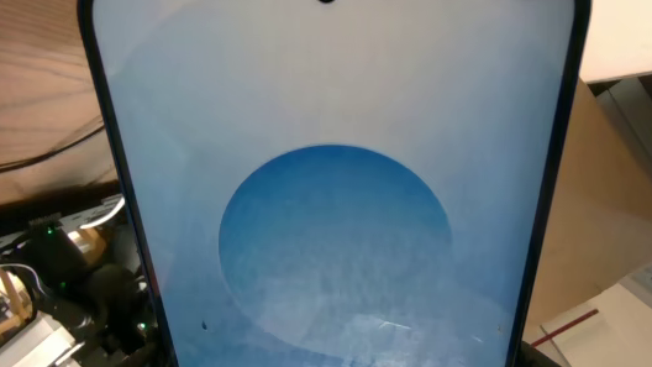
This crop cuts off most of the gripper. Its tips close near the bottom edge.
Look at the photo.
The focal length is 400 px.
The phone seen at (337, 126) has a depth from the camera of 2.7in.
